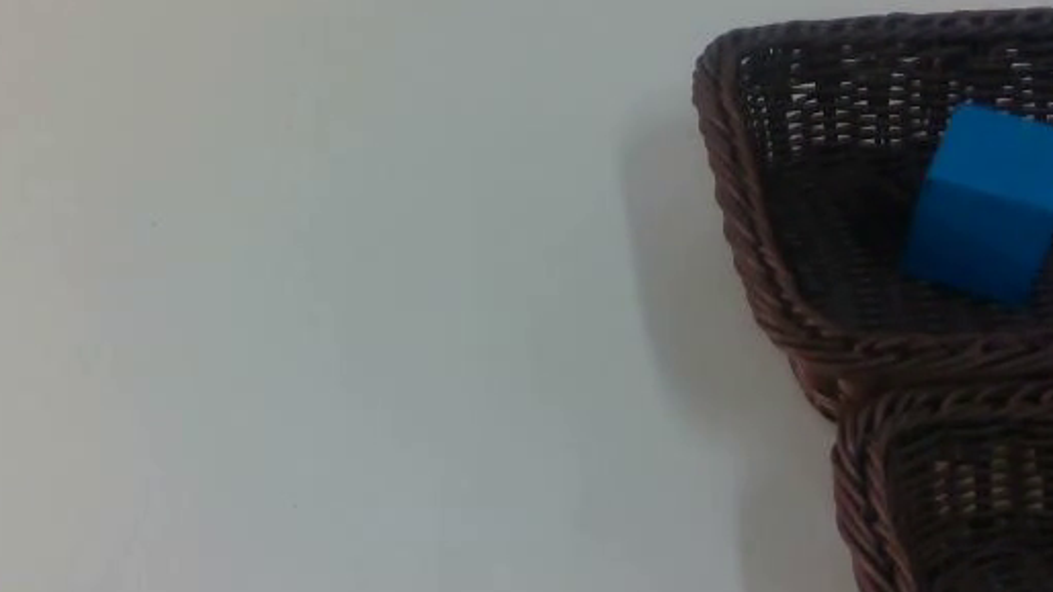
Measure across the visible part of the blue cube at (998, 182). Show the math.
Actual size ≈ 7.0 cm
Opposite edges: (962, 291), (1021, 115)
Size in pixels = √((1021 - 962)² + (291 - 115)²) = 186 px
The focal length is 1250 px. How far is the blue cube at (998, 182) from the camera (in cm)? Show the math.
Distance = focal length · actual size / size in pixels = 1250 · 7.0 / 186 = 47.0 cm
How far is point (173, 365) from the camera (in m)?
0.513
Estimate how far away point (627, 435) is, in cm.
48.3
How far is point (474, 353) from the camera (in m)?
0.513
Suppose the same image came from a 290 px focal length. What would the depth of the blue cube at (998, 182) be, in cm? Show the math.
Distance = focal length · actual size / size in pixels = 290 · 7.0 / 186 = 10.9 cm
